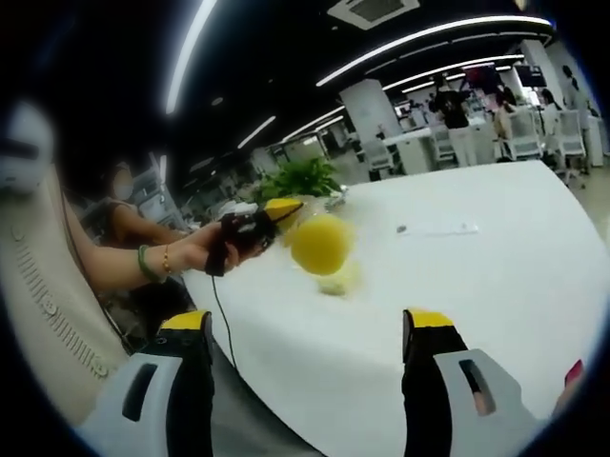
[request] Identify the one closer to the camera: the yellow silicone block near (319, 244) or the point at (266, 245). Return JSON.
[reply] {"value": "yellow silicone block near (319, 244)"}
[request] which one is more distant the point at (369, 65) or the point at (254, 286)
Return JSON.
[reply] {"value": "point at (369, 65)"}
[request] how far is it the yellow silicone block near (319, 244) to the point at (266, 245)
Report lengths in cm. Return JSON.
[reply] {"value_cm": 10.0}
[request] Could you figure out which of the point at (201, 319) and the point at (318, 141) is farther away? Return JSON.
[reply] {"value": "point at (318, 141)"}
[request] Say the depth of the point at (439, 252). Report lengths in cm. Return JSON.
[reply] {"value_cm": 41.7}
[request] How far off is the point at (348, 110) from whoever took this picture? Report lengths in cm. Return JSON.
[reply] {"value_cm": 507.5}
